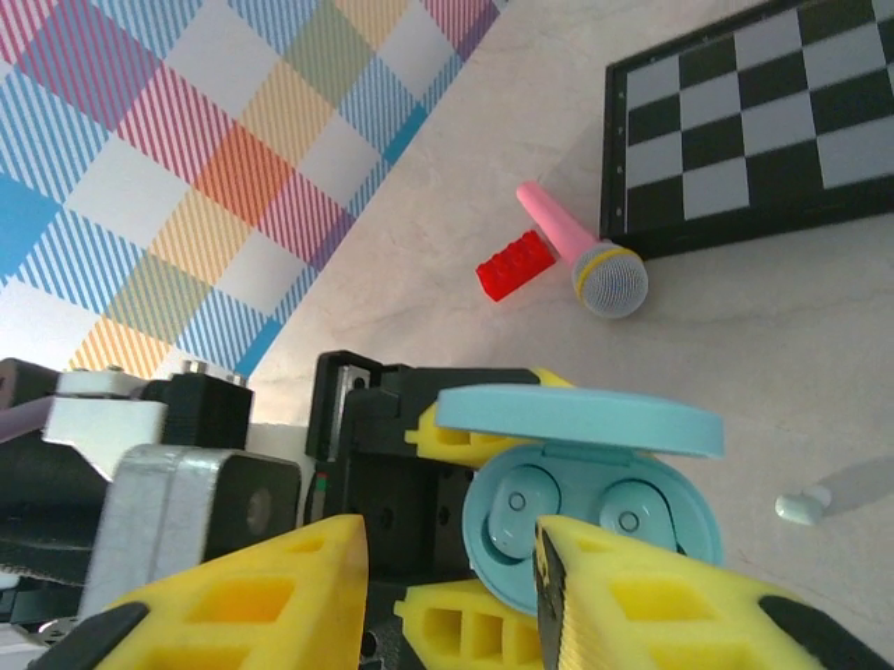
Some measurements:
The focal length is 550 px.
Reading the camera's view from left to right, is the gripper reached after the pink microphone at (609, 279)?

No

If the gripper moved sideways into the pink microphone, which side of the gripper, left or right, would lead into the contact, as the camera sees it?

Right

